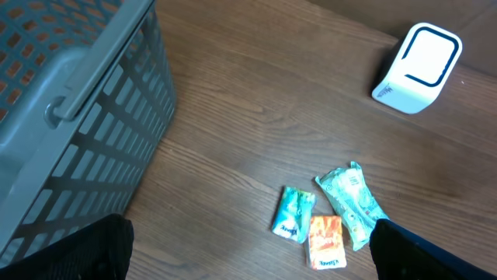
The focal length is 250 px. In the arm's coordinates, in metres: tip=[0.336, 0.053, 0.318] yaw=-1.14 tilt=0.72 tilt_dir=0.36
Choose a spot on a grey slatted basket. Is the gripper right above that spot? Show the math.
Grey slatted basket: pixel (88, 96)
Going straight down, the gripper lands at: (234, 213)
Gap right in the picture ≈ -0.100 m
Gap up in the picture ≈ 0.077 m
Picture right, in the arm's axes = (cos(yaw), sin(yaw)) = (cos(-1.14), sin(-1.14)) = (0.418, -0.909)
Picture up, in the arm's axes = (-sin(yaw), cos(yaw)) = (0.909, 0.418)
Move = gap right · picture right + gap up · picture up = -0.100 · (0.418, -0.909) + 0.077 · (0.909, 0.418) = (0.028, 0.123) m
New position = tip + move = (0.336, 0.053) + (0.028, 0.123) = (0.364, 0.176) m
Distance to move = √(0.028² + 0.123²) = 0.126 m
Lined up (within 0.02 m)? 0.126 ≥ 0.02, so no
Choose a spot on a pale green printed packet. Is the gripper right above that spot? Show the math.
Pale green printed packet: pixel (342, 183)
Going straight down, the gripper lands at: (234, 213)
Gap right in the picture ≈ 0.172 m
Gap up in the picture ≈ 0.049 m
Picture right, in the arm's axes = (cos(yaw), sin(yaw)) = (cos(-1.14), sin(-1.14)) = (0.418, -0.909)
Picture up, in the arm's axes = (-sin(yaw), cos(yaw)) = (0.909, 0.418)
Move = gap right · picture right + gap up · picture up = 0.172 · (0.418, -0.909) + 0.049 · (0.909, 0.418) = (0.116, -0.136) m
New position = tip + move = (0.336, 0.053) + (0.116, -0.136) = (0.452, -0.083) m
Distance to move = √(0.116² + (-0.136)²) = 0.179 m
Lined up (within 0.02 m)? 0.179 ≥ 0.02, so no
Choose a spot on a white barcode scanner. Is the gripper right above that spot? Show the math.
White barcode scanner: pixel (408, 89)
Going straight down, the gripper lands at: (234, 213)
Gap right in the picture ≈ 0.278 m
Gap up in the picture ≈ 0.199 m
Picture right, in the arm's axes = (cos(yaw), sin(yaw)) = (cos(-1.14), sin(-1.14)) = (0.418, -0.909)
Picture up, in the arm's axes = (-sin(yaw), cos(yaw)) = (0.909, 0.418)
Move = gap right · picture right + gap up · picture up = 0.278 · (0.418, -0.909) + 0.199 · (0.909, 0.418) = (0.297, -0.170) m
New position = tip + move = (0.336, 0.053) + (0.297, -0.170) = (0.633, -0.117) m
Distance to move = √(0.297² + (-0.170)²) = 0.342 m
Lined up (within 0.02 m)? 0.342 ≥ 0.02, so no
